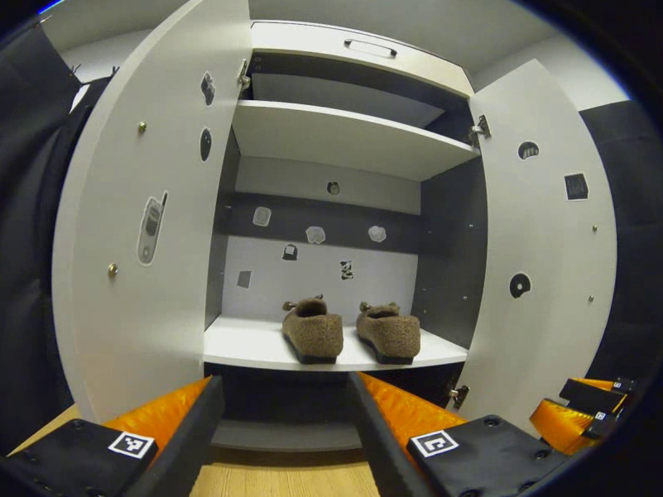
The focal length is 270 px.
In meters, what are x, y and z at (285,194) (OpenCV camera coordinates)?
(-0.111, -0.154, 0.645)

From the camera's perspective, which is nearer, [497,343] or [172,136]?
[172,136]

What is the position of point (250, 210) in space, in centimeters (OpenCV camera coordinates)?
(-19.7, -10.8, 62.4)

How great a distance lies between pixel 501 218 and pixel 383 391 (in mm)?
438

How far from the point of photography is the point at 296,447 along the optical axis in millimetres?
365

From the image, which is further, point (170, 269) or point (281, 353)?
point (281, 353)

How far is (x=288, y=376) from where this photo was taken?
2.125 ft

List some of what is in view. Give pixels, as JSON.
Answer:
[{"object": "shoe cabinet", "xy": [364, 56]}]

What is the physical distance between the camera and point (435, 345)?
50.5 cm

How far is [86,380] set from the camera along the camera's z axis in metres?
0.073

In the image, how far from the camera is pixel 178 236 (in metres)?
0.218

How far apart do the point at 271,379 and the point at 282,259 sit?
1.260ft

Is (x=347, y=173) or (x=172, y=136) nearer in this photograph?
(x=172, y=136)

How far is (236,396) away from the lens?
52.3cm

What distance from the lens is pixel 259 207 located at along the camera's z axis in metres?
0.629

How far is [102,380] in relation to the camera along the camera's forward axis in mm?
87

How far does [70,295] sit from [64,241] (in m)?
0.029

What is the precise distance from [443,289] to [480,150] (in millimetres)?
371
